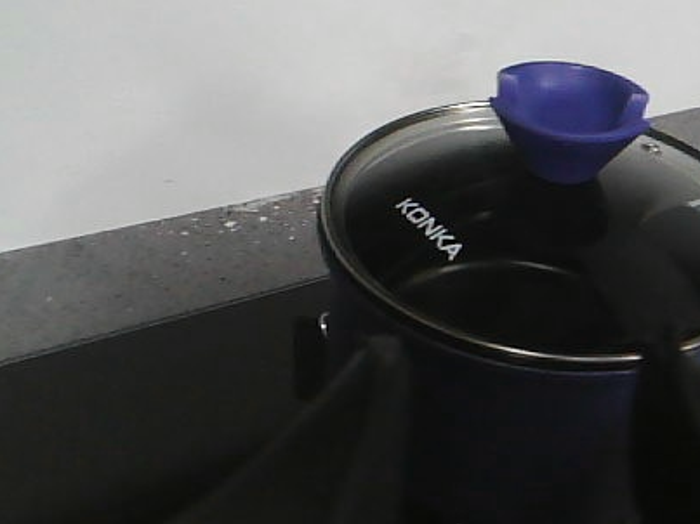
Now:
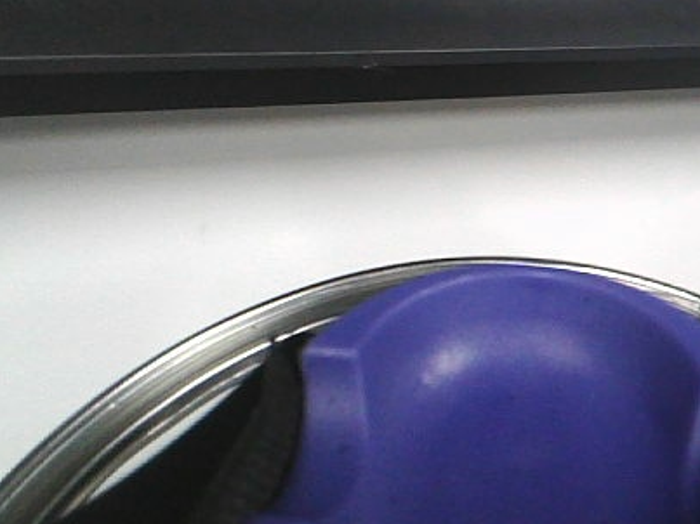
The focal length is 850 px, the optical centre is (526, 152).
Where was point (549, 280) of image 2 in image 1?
moved
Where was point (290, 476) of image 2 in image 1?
on the gripper
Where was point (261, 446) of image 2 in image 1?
on the gripper
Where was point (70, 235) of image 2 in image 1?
out of view
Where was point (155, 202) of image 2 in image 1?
out of view
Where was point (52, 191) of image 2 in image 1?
out of view
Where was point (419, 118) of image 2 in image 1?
out of view
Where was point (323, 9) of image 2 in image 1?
out of view
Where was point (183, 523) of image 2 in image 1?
on the gripper
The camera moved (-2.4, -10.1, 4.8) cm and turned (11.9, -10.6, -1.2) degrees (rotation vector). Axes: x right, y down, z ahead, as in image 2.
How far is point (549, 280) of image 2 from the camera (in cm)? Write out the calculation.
Match in image 1: it moved, so can't triangulate
Estimated depth ≈ 10.9 cm
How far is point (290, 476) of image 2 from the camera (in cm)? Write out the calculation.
Match in image 1: it moves with the camera, so can't triangulate
Estimated depth ≈ 8.6 cm
